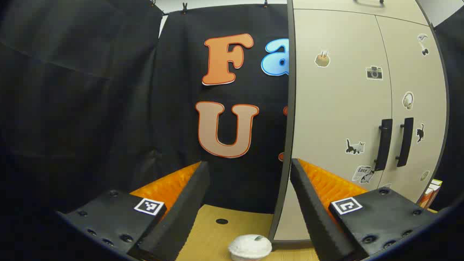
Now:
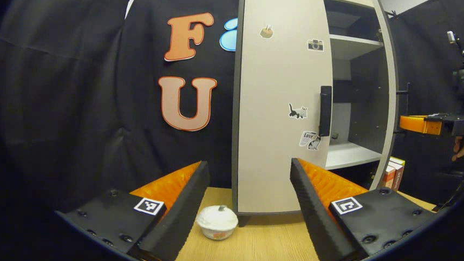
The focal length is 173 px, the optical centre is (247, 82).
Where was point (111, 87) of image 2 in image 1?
[144, 110]
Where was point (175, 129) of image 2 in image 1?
[212, 155]
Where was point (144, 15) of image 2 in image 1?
[178, 34]
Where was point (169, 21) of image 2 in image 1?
[206, 42]
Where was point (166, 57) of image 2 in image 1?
[204, 81]
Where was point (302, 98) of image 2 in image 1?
[361, 132]
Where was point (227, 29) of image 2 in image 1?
[268, 52]
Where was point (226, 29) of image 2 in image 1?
[267, 52]
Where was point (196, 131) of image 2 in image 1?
[235, 158]
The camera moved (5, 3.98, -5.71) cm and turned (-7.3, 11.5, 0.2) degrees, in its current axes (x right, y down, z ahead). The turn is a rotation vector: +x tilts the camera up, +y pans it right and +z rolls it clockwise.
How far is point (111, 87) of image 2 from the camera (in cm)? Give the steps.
Match in image 1: (144, 110)
Lens distortion: too large to triangulate
Estimated depth ~ 74.1 cm
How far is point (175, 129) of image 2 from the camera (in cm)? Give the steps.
Match in image 1: (212, 155)
Lens distortion: too large to triangulate
Estimated depth ~ 90.6 cm
